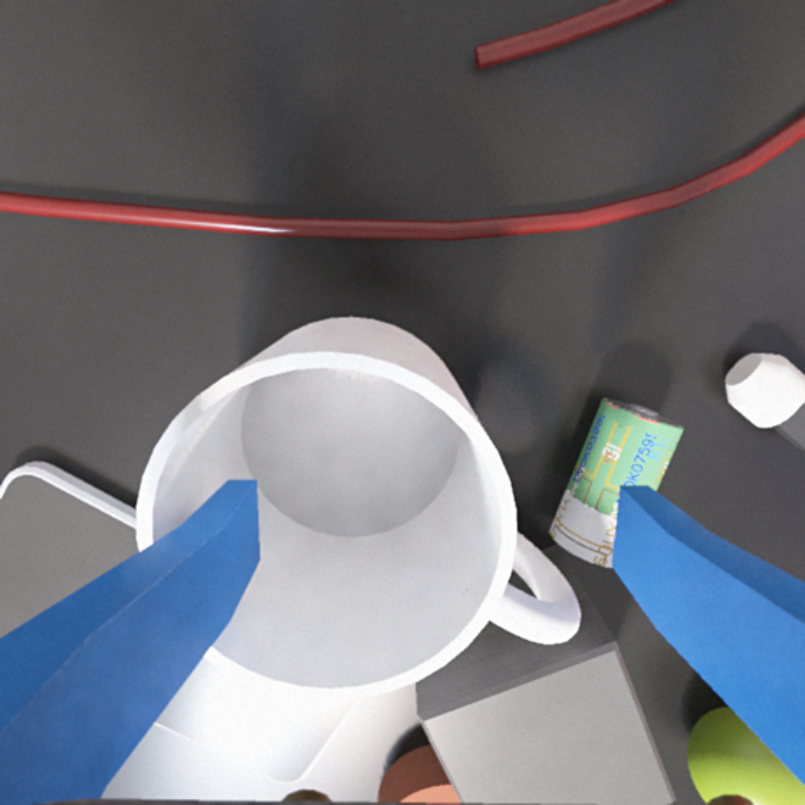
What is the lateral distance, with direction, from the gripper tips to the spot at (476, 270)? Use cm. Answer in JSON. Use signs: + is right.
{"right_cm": 1.5}

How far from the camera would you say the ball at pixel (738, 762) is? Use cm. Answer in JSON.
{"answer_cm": 19.8}

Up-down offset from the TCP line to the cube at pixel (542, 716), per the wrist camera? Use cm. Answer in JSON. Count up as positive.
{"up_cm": -5.7}

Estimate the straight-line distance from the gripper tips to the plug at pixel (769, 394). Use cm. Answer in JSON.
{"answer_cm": 11.7}

